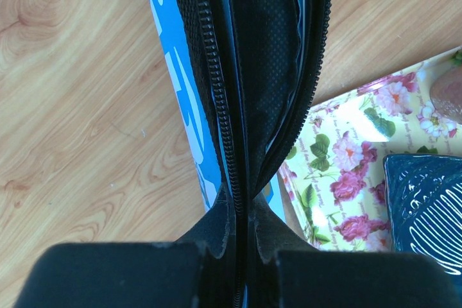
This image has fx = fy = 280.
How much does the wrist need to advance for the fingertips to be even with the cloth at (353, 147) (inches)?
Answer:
approx. 3.8 in
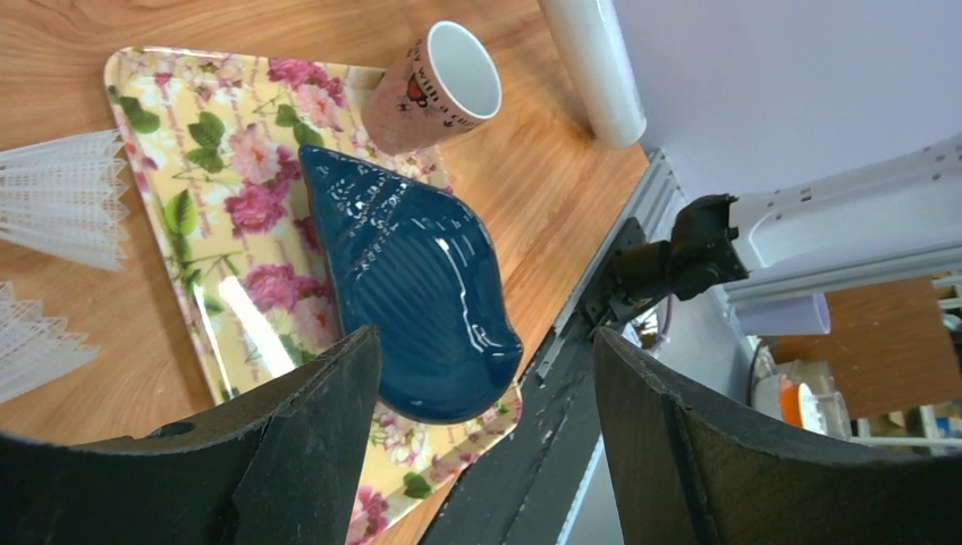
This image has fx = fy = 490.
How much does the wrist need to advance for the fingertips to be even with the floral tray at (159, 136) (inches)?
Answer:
approx. 5.6 in
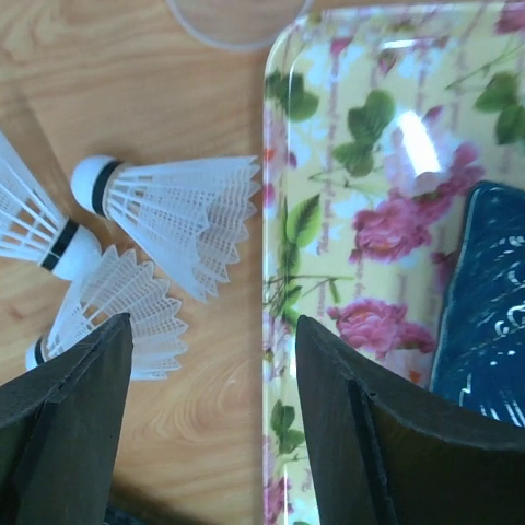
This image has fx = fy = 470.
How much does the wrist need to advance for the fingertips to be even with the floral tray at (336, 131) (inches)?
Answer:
approx. 3.8 in
